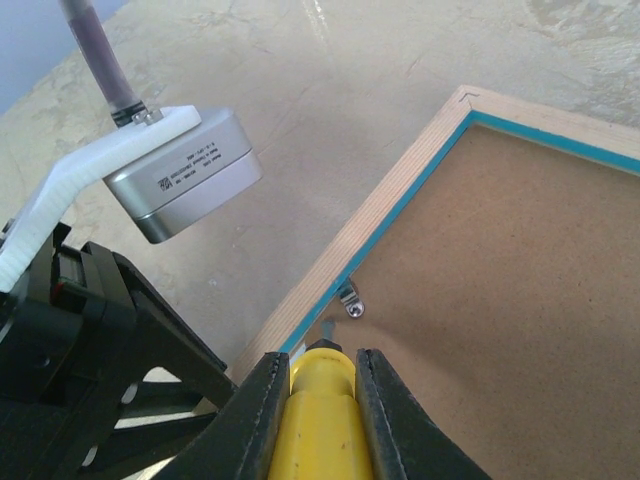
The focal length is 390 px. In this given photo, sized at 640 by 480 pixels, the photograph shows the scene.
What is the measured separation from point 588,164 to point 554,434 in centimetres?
11.2

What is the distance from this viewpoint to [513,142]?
18.8 centimetres

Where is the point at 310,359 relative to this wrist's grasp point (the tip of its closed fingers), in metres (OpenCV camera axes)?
(-0.003, -0.003, 0.002)

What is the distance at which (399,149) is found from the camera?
221 mm

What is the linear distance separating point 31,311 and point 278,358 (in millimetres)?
52

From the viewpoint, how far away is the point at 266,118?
276 millimetres

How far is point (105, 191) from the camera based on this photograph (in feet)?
0.994

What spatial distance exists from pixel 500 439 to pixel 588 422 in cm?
2.8

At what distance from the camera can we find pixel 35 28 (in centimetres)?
47.0

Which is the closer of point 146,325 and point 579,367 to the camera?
point 146,325

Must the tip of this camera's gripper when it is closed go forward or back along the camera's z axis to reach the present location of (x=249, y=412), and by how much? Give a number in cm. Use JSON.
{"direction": "back", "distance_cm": 3.3}

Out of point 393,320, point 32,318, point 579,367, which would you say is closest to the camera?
point 32,318

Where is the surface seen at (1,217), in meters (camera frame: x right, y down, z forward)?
(-0.280, -0.018, 0.340)

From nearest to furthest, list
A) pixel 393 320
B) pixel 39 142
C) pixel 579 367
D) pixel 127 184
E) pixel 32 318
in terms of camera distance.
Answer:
pixel 32 318, pixel 127 184, pixel 579 367, pixel 393 320, pixel 39 142

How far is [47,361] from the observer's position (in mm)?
83

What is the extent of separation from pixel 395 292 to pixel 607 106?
14.0 centimetres

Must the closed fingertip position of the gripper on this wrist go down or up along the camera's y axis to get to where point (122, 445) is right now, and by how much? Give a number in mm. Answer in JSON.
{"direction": "down", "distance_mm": 35}

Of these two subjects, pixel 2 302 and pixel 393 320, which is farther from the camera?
pixel 393 320

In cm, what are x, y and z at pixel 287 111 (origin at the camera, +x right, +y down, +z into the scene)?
(-2.3, -8.8, 27.2)

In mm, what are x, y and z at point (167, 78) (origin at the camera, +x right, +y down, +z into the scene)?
(-140, -146, 355)

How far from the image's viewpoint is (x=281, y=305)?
7.24 inches

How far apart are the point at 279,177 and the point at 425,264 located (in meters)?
0.112

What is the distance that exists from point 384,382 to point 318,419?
1.5 centimetres

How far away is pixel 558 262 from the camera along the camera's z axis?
0.506 feet

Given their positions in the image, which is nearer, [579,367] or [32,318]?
[32,318]

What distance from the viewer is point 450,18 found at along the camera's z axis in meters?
0.259

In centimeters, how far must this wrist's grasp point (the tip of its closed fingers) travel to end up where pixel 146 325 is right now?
5.2
